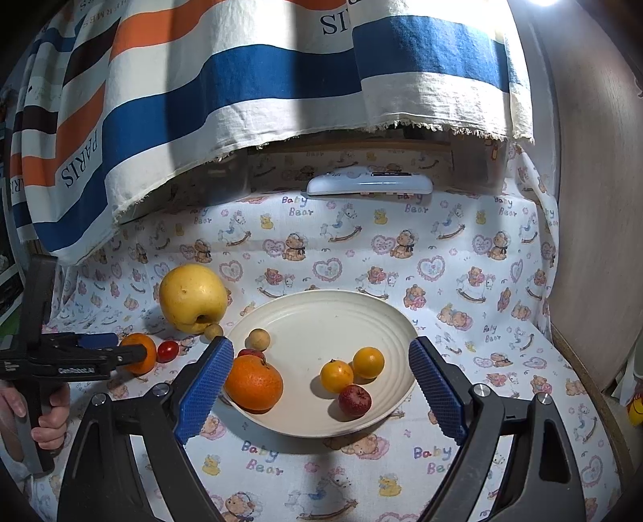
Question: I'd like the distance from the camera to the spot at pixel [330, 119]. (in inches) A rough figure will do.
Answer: 11 in.

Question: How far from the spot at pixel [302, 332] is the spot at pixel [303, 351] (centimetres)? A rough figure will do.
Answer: 3 cm.

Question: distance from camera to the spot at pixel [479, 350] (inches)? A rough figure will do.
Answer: 10 in.

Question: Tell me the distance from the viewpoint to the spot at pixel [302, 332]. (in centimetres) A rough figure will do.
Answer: 27 cm.

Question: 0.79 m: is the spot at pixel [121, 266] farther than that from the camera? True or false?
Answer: False.

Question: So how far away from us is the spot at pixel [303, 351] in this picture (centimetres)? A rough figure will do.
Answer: 24 cm.

